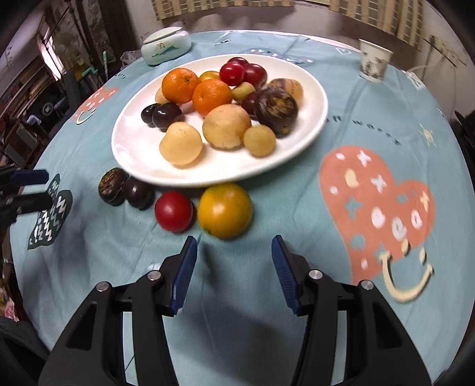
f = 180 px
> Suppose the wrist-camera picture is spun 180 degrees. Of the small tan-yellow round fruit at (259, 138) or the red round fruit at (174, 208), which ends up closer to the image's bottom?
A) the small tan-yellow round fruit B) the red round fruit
A
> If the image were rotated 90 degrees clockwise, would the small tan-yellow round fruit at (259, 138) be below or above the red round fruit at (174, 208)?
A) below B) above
A
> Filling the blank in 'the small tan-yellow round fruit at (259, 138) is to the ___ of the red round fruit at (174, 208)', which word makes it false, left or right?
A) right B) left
B
